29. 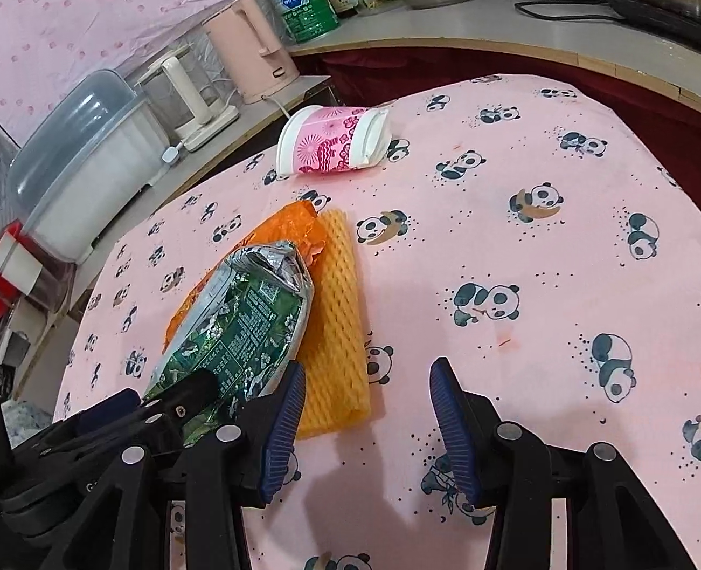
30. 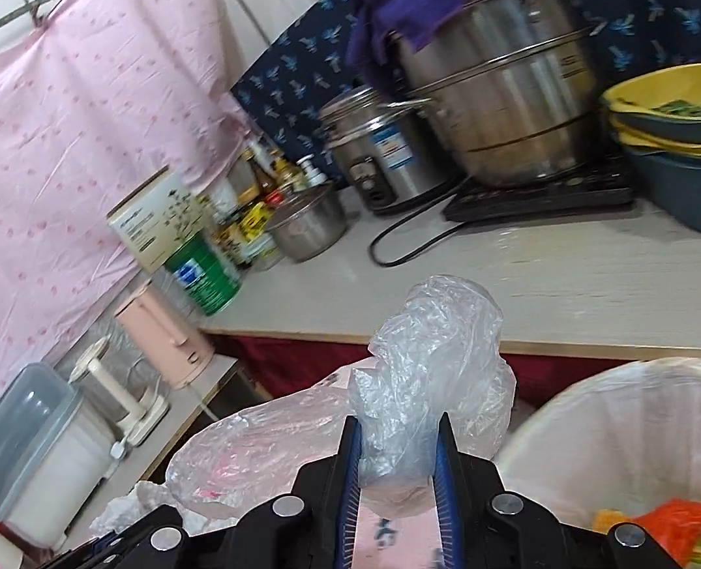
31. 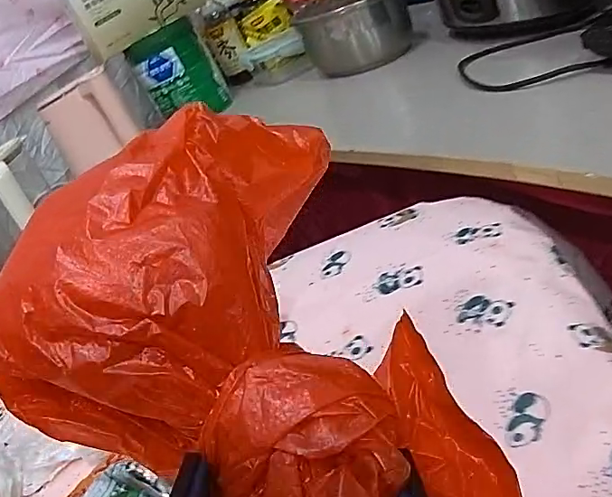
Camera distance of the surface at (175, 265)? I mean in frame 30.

About 36.7 inches.

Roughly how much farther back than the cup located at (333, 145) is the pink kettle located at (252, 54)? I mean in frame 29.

About 12.3 inches.

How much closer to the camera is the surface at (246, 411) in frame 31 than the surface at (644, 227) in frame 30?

10.0 inches.

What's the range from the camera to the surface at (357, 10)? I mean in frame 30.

About 17.1 inches.

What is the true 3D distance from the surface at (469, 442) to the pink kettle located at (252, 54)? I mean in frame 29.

About 29.8 inches.

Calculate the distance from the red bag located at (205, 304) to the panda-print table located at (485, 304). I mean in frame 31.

About 10.5 inches.

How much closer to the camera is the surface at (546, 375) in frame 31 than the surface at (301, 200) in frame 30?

22.7 inches.

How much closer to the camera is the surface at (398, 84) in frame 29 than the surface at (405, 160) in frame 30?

5.2 inches.

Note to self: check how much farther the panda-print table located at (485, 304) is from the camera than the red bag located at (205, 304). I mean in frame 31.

About 8.9 inches.

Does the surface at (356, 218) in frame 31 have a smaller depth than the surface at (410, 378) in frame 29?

No.

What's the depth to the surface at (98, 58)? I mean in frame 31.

About 34.0 inches.

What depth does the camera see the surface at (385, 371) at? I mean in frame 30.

About 5.2 inches.

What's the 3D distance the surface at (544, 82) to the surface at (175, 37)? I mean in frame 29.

About 33.8 inches.

